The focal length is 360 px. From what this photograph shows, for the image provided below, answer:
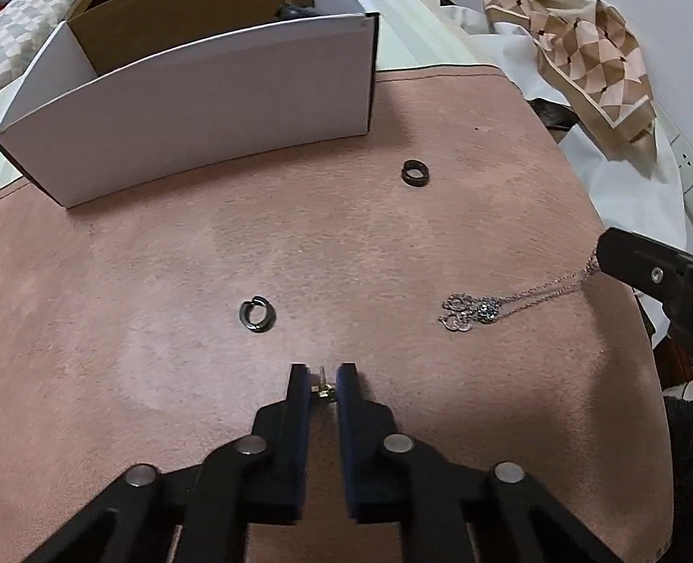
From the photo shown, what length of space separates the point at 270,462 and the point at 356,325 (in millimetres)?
72

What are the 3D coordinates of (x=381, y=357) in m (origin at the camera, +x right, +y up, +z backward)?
(0.013, -0.029, -0.134)

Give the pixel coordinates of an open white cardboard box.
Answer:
[200,117]

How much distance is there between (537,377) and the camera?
0.131 meters

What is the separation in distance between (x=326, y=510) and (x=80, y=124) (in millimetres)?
186

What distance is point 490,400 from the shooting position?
0.419ft

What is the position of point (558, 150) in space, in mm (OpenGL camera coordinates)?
(128, 77, -178)

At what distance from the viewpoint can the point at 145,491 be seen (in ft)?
0.189

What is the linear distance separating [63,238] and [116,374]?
0.089 metres

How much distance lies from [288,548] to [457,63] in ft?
0.929

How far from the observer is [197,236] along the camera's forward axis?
5.97 inches

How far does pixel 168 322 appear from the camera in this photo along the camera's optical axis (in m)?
0.137

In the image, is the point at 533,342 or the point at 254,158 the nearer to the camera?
the point at 533,342

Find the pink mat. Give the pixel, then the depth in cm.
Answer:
(142, 381), 12.7 cm

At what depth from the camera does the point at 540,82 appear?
0.564 meters

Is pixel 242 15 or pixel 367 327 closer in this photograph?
pixel 367 327

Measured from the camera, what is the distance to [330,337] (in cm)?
13.6

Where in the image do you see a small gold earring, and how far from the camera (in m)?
[325, 391], 0.127 m

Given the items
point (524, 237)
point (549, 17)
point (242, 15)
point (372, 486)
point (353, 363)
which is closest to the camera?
point (372, 486)

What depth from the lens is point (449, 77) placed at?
0.648 ft
